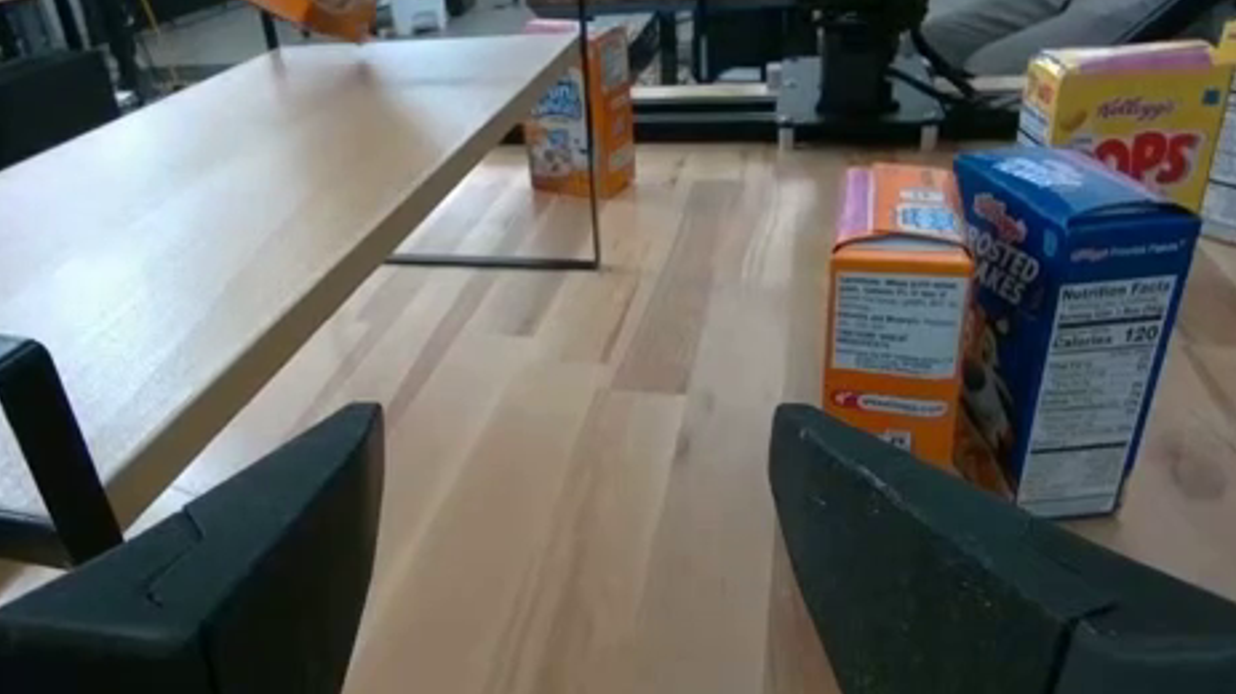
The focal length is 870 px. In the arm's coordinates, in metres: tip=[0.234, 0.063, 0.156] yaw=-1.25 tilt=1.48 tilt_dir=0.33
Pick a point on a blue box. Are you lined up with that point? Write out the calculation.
Blue box: at (1082, 244)
Spot straight below the gripper: below the image
Offset right in the image ≈ 0.160 m
Offset up in the image ≈ 0.155 m
Image right, in the arm's axes = (cos(yaw), sin(yaw)) = (cos(-1.25), sin(-1.25)) = (0.315, -0.949)
Image up, in the arm's axes = (-sin(yaw), cos(yaw)) = (0.949, 0.315)
Move = offset right × image right + offset up × image up = 0.160 × (0.315, -0.949) + 0.155 × (0.949, 0.315) = (0.197, -0.103) m
New position = tip + move = (0.234, 0.063) + (0.197, -0.103) = (0.431, -0.040) m
Distance to move = √(0.197² + (-0.103)²) = 0.222 m
Lined up (within 0.02 m)? 0.222 ≥ 0.02, so no
